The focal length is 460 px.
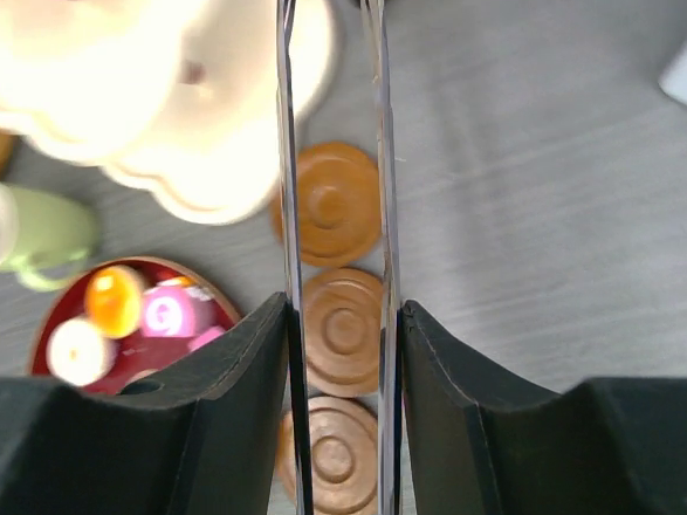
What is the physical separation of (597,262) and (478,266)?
86 mm

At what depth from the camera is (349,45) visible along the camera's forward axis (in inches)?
15.83

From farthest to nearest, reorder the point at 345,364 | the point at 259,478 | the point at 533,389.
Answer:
the point at 345,364
the point at 259,478
the point at 533,389

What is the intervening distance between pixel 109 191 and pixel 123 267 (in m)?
0.100

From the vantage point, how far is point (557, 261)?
0.342 m

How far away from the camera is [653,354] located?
0.319 metres

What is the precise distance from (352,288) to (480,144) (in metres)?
0.156

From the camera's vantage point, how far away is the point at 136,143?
0.970 ft

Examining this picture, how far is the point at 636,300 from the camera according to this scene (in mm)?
324

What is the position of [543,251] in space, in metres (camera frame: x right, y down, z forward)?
(0.153, -0.005, 0.345)

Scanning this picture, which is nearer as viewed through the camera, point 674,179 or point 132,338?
point 674,179

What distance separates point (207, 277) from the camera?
44.8 cm

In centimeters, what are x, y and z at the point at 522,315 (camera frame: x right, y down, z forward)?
(13.8, 4.5, 35.0)

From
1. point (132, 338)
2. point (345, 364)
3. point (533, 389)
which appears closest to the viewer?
point (533, 389)

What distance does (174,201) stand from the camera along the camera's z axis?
1.437 ft

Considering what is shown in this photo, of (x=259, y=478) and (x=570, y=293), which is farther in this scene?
(x=570, y=293)

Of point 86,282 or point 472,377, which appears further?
point 86,282

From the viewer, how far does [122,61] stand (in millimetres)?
305

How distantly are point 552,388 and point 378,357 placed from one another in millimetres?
135

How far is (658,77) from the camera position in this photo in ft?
1.054

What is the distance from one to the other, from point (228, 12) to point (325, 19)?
0.113 meters

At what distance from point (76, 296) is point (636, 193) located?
0.525 meters

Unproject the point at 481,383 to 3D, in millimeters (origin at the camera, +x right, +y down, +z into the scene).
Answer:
(24, 21, 78)
